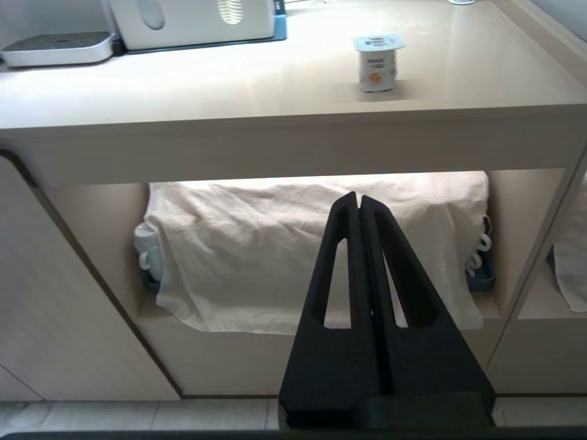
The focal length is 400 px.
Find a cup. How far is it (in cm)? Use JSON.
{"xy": [378, 61], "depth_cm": 52.4}
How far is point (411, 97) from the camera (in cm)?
53.8
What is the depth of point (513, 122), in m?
0.521
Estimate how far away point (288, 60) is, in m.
0.661
